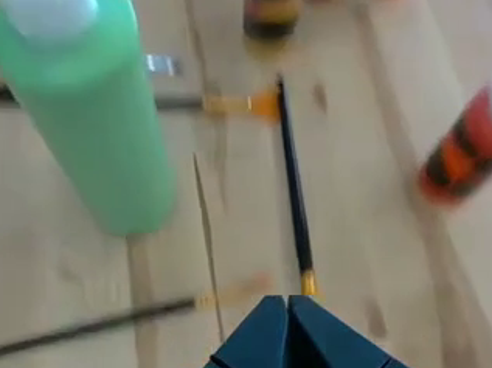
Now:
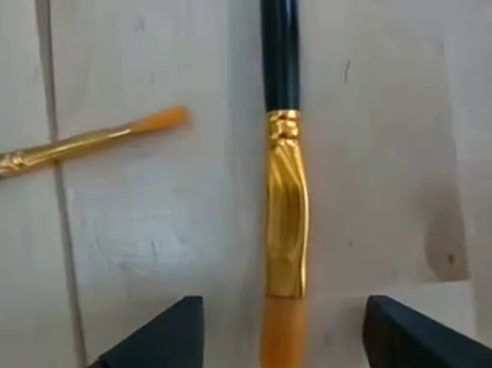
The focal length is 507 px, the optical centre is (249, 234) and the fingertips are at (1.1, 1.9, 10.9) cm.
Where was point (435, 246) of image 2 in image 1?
[372, 322]
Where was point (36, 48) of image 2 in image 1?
[206, 255]
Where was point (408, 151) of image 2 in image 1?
[356, 284]
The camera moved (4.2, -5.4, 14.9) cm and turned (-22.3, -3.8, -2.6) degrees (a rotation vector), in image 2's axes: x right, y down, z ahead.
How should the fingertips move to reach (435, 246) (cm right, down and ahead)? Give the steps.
In image 1: (372, 322)
Lens distortion: small
With the camera's turn undone = (372, 322) rotated by (22.3, 3.8, 2.6) degrees = (410, 128)
Parallax in y = 128 - 246 = -118 px
Pixels from centre = 128 - 234 = -106 px
Depth = (focal length * move down - pixels from centre * move ahead) / parallax = (507 * (-5.4) - (-106) * 14.9) / (-118) = (-2737.8 - (-1579.4)) / (-118) = -1158.4 / (-118) = 9.8 cm
Right of the camera = (x - centre x) * depth / focal length = (435 - 249) * 9.8 / 507 = 3.6 cm
Down from the camera = (y - centre y) * depth / focal length = (246 - 234) * 9.8 / 507 = 0.2 cm
Offset = (right, down, depth) - fingertips = (3.6, 0.2, 9.8) - (1.1, 1.9, 10.9) = (2.5, -1.7, -1.1) cm
Would closing now pinch that exact spot? no
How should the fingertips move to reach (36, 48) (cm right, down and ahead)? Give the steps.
In image 1: (206, 255)
Lens distortion: small
With the camera's turn undone = (206, 255) rotated by (22.3, 3.8, 2.6) degrees = (242, 49)
Parallax in x = 242 - 36 = 206 px
Pixels from centre = 242 - 249 = -7 px
Depth = (focal length * move right - pixels from centre * move ahead) / parallax = (507 * 4.2 - (-7) * 14.9) / 206 = (2129.4 - (-104.3)) / 206 = 2233.7 / 206 = 10.8 cm
Right of the camera = (x - centre x) * depth / focal length = (36 - 249) * 10.8 / 507 = -4.5 cm
Down from the camera = (y - centre y) * depth / focal length = (48 - 234) * 10.8 / 507 = -4.0 cm
Offset = (right, down, depth) - fingertips = (-4.5, -4.0, 10.8) - (1.1, 1.9, 10.9) = (-5.6, -5.9, -0.1) cm
Would closing now pinch that exact spot? no
